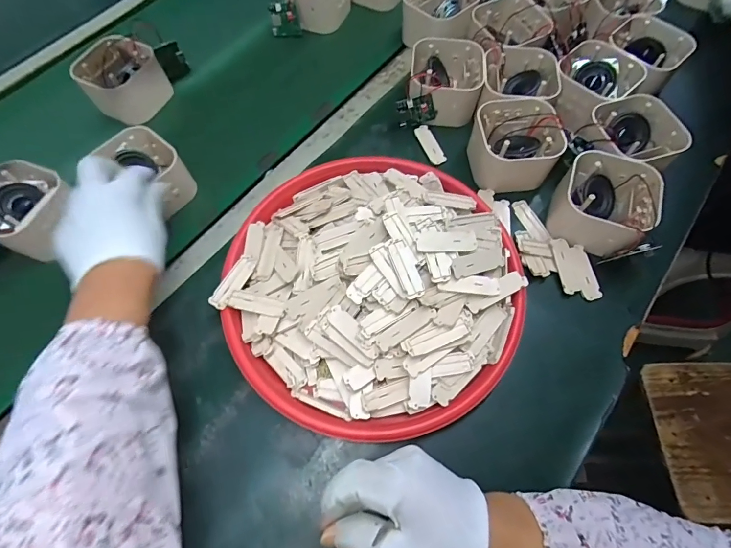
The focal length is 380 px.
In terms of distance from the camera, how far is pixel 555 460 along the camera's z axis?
1.160 feet

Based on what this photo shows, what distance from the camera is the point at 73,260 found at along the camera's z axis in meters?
0.33

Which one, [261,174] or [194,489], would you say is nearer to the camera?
[194,489]

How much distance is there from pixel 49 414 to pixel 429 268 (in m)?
0.30

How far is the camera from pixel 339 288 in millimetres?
368

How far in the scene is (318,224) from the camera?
0.40 m

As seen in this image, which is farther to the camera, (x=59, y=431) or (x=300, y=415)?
(x=300, y=415)

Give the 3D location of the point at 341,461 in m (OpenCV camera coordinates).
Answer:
(-0.021, 0.168, 0.344)

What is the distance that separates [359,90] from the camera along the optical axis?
1.733 ft

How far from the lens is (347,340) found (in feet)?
1.17

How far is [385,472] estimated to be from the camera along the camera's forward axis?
260 millimetres

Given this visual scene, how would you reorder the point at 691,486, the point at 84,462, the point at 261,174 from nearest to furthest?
the point at 84,462 < the point at 261,174 < the point at 691,486

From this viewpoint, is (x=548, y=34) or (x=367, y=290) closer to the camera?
(x=367, y=290)

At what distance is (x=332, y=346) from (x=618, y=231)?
30.5 centimetres

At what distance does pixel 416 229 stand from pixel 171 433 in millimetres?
277

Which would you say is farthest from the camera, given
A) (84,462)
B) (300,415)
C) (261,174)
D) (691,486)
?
(691,486)

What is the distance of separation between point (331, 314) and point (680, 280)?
803mm

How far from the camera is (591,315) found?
0.40 metres

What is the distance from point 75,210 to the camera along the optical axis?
331mm

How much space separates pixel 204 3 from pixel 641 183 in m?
0.69

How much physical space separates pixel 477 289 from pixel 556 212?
0.15m

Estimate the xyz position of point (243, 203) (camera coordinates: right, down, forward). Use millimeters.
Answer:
(-146, -85, 460)

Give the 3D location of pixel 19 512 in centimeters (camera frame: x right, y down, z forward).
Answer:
(-19.5, 13.4, 21.6)
